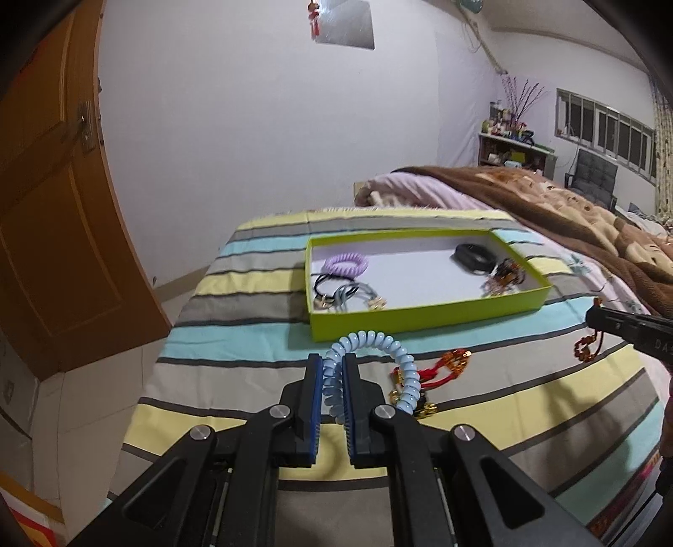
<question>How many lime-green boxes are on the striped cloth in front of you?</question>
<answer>Just one.</answer>
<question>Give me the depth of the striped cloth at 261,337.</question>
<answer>24.1 cm</answer>
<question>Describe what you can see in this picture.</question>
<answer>Black gripper jaws hold a pale blue coiled band over a striped cloth, where a shallow green-rimmed box holds several bands and bracelets, with a red cord bracelet lying outside it and a bedroom beyond.</answer>
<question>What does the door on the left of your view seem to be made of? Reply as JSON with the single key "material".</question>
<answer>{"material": "wood"}</answer>
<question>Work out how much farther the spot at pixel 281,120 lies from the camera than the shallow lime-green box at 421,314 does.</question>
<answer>82.0 cm</answer>
